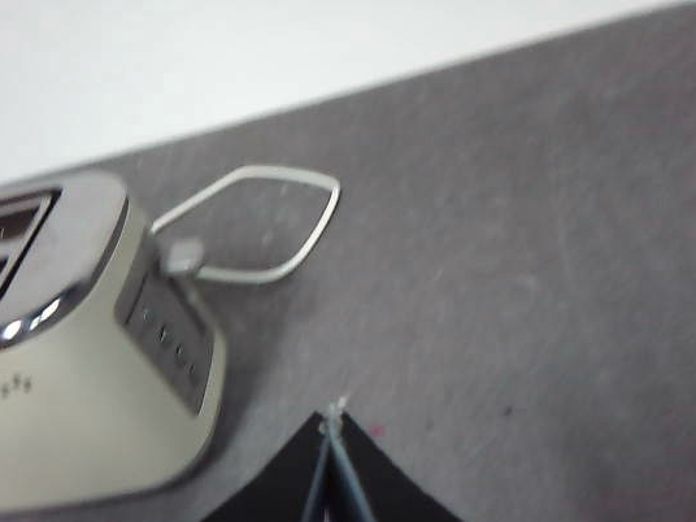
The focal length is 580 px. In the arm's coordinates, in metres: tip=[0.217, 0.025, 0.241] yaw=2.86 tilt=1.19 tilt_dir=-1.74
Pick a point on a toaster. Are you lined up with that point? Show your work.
Toaster: at (43, 365)
Where the gripper would land, going straight down: below the image
Gap right in the image ≈ -0.174 m
Gap up in the image ≈ 0.114 m
Image right, in the arm's axes = (cos(yaw), sin(yaw)) = (cos(2.86), sin(2.86)) = (-0.961, 0.278)
Image up, in the arm's axes = (-sin(yaw), cos(yaw)) = (-0.278, -0.961)
Move = gap right × image right + gap up × image up = -0.174 × (-0.961, 0.278) + 0.114 × (-0.278, -0.961) = (0.136, -0.158) m
Target = tip + move = (0.217, 0.025) + (0.136, -0.158) = (0.353, -0.133) m
Length of the move = √(0.136² + (-0.158)²) = 0.208 m
Lined up (within 0.02 m)? 0.208 ≥ 0.02, so no
